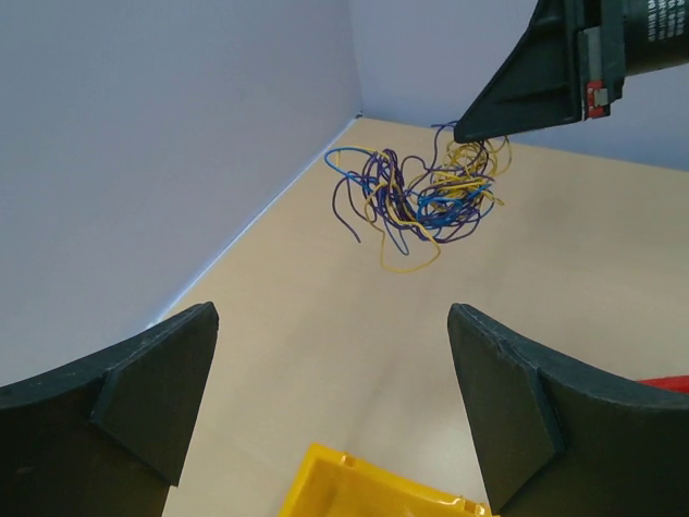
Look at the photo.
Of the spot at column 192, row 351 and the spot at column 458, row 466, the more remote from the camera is the spot at column 458, row 466.
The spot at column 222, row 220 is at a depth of 0.597 m.
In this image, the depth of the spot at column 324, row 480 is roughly 0.336 m.
